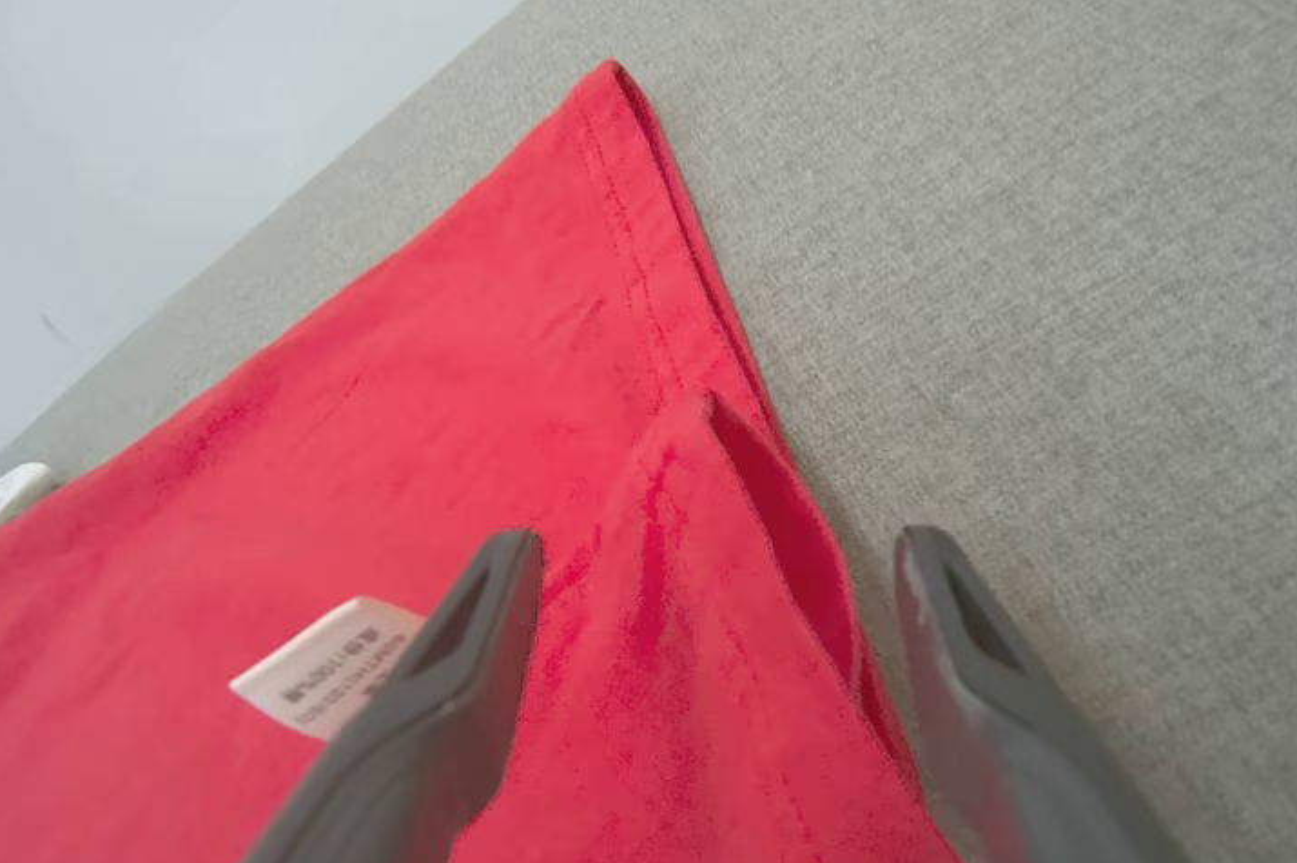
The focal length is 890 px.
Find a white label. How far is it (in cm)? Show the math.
Location: (329, 662)
Opposite edges: (272, 720), (388, 604)
Size in pixels = sqrt((388 - 272)^2 + (720 - 604)^2) = 164 px
True size ≈ 2.4 cm
Depth = focal length * true size / size in pixels = 890 * 2.4 / 164 = 13.0 cm
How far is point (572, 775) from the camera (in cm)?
14.4
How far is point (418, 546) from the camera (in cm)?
19.7
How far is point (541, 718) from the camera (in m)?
0.153
